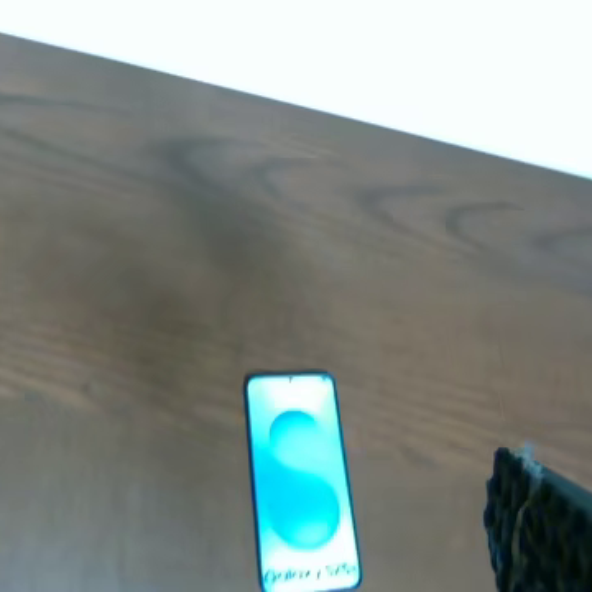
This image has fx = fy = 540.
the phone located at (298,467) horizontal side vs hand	Right
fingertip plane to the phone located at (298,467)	23.6 cm
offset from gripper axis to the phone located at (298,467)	Right by 4.5 cm; down by 22.3 cm
